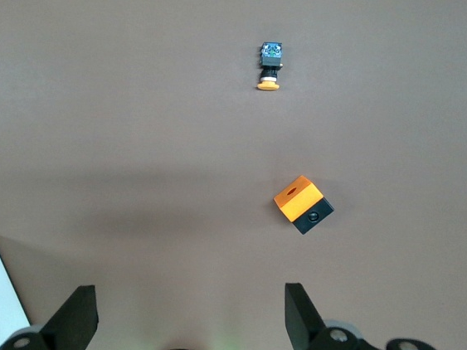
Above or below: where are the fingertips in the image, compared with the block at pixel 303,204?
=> below
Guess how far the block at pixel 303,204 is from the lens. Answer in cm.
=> 55.3 centimeters
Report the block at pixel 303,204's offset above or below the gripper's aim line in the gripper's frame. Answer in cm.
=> 3.9 centimeters down
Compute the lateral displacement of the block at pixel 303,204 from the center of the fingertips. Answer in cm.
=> 17.2 centimeters to the right
